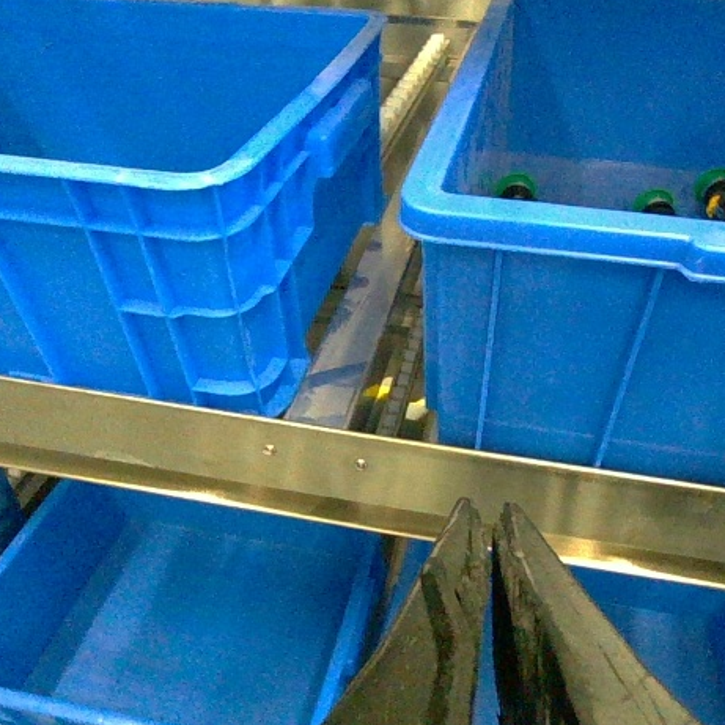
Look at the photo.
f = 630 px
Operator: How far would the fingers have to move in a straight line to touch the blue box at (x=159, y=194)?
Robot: That's about 9.8 inches.
